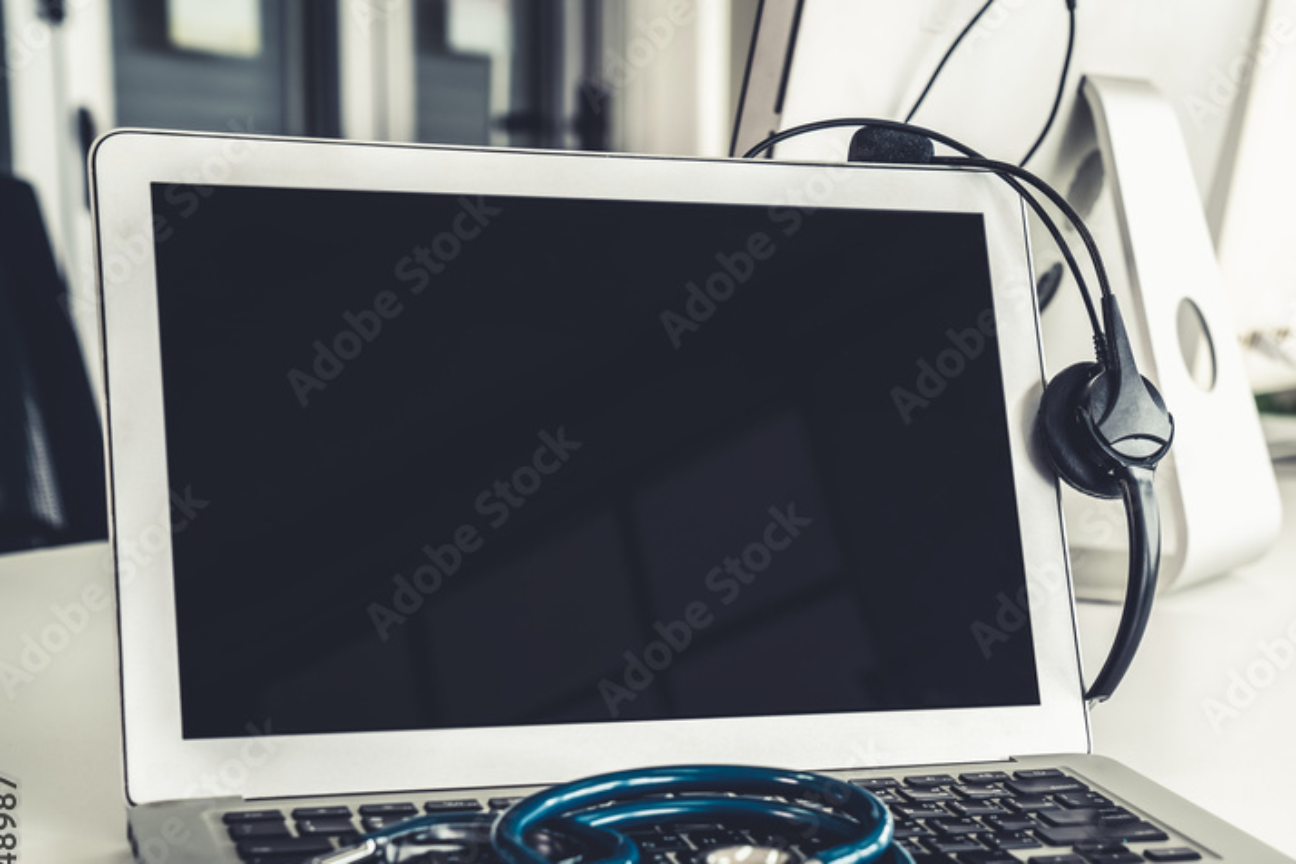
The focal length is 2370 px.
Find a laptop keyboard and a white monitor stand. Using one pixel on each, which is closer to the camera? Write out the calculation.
Laptop keyboard: pixel (672, 850), depth ≈ 63.3 cm
White monitor stand: pixel (1164, 345), depth ≈ 100.7 cm
Depths: 63.3 < 100.7
Closer to the camera: laptop keyboard
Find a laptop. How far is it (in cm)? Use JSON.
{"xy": [619, 585], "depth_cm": 73.6}
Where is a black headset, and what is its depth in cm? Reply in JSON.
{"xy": [1082, 396], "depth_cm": 79.0}
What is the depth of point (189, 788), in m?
0.675
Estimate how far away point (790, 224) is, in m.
0.789
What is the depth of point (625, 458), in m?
0.752
